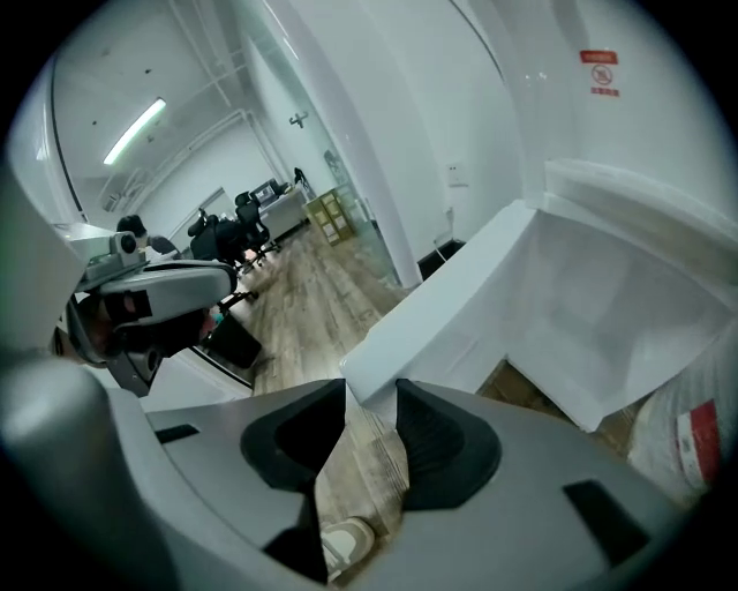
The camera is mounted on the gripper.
The spot at <221, 318> has a depth from the camera of 74 centimeters.
The spot at <251, 177> has a depth from the camera of 275 centimeters.
The spot at <295, 261> has a depth from the camera of 181 centimeters.
